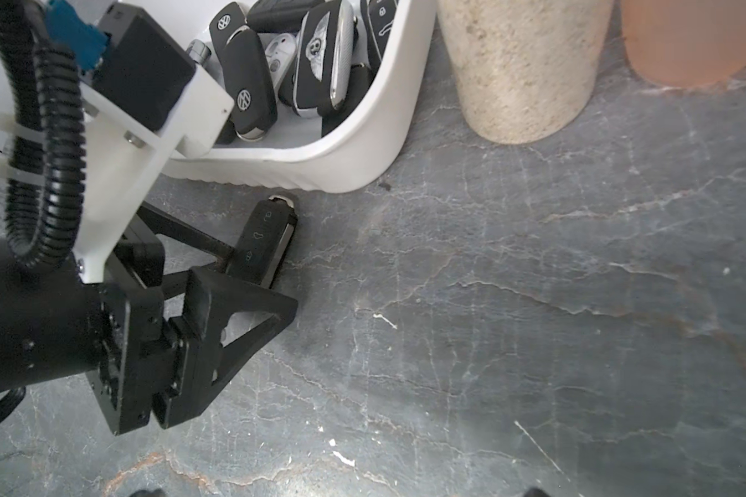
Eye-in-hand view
> How long is the badge-up car key at pixel x=326, y=33 physically?
A. 17 millimetres
B. 70 millimetres
C. 35 millimetres
B
> Which has more distance from the camera: the badge-up car key at pixel x=326, y=33 or the black car key at pixel x=278, y=13?
A. the black car key
B. the badge-up car key
A
